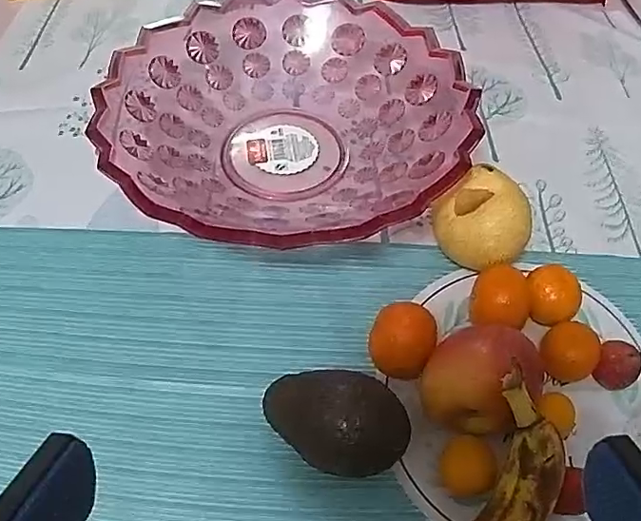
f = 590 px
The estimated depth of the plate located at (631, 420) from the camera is 34.1cm.
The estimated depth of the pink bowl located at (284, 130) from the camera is 46.5cm.
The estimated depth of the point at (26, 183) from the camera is 43.1cm.
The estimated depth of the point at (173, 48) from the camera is 44.6cm.
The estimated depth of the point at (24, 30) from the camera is 55.3cm.
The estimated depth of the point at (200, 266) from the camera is 39.4cm.
